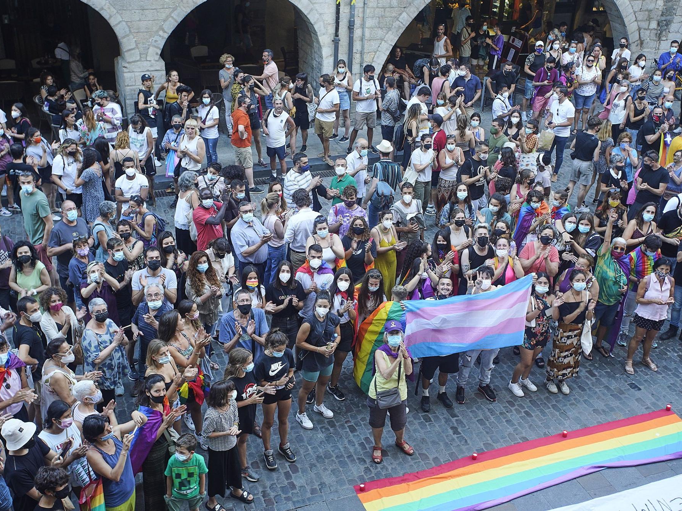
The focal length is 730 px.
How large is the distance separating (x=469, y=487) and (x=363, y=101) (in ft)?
29.7

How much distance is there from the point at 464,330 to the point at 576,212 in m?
5.59

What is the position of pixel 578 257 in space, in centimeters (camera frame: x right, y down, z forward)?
(309, 3, 948)

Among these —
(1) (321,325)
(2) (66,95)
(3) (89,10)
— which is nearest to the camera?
(1) (321,325)

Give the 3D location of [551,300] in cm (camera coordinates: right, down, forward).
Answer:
(252, 54, 875)

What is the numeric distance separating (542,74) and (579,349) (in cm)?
968

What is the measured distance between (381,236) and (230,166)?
278 cm

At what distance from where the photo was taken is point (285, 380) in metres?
7.12

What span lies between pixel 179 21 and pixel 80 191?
6.24m

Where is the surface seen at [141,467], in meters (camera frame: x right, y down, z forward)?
(-1.79, 1.90, 6.59)

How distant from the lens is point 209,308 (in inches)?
334

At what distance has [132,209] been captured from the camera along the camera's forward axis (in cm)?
943

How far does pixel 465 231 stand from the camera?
9678mm

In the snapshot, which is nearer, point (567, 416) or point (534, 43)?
point (567, 416)

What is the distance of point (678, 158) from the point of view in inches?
465

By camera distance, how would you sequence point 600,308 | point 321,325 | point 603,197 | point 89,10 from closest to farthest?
point 321,325 → point 600,308 → point 603,197 → point 89,10

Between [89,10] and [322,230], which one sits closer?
[322,230]

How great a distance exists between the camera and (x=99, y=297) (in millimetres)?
8212

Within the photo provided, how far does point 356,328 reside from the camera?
856 cm

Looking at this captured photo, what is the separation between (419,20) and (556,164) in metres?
9.97

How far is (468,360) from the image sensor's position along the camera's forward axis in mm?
8702

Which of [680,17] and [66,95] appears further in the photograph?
[680,17]

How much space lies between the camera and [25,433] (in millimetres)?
5984
